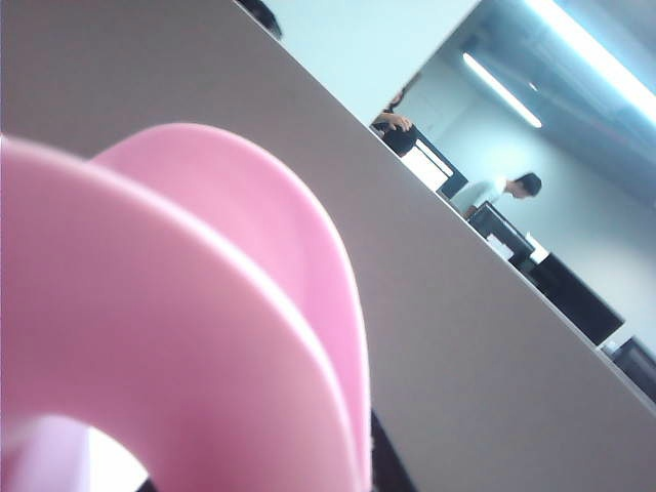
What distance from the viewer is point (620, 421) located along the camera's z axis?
0.463 meters

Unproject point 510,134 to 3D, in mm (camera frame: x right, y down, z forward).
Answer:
(1721, -1067, 4547)

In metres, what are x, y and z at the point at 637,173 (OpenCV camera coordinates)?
(2.656, -0.620, 4.101)

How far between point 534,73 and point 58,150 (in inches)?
188.85

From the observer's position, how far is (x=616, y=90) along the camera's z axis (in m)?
3.977

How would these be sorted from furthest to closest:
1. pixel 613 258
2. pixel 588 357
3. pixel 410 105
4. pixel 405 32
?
pixel 410 105 > pixel 613 258 > pixel 405 32 > pixel 588 357

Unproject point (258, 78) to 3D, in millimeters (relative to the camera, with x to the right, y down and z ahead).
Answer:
(-80, -176, 496)

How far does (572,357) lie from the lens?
467 mm

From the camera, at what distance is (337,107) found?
1.591 feet

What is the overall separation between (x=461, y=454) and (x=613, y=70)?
14.256ft

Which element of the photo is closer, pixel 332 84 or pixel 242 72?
pixel 242 72

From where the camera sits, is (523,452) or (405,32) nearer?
(523,452)

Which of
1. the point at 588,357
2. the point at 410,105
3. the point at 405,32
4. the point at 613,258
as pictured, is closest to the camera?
the point at 588,357

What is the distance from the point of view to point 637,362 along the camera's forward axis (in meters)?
3.132

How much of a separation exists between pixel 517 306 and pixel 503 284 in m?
0.026

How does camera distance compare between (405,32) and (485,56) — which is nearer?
(405,32)

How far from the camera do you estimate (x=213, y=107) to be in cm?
50.7

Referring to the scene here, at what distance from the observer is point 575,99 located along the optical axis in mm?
4363

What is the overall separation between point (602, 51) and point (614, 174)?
3.472 feet

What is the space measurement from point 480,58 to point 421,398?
477.1 cm

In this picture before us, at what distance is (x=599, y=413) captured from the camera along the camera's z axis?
1.531ft

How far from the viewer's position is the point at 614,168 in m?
4.173

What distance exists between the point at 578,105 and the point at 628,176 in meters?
0.801
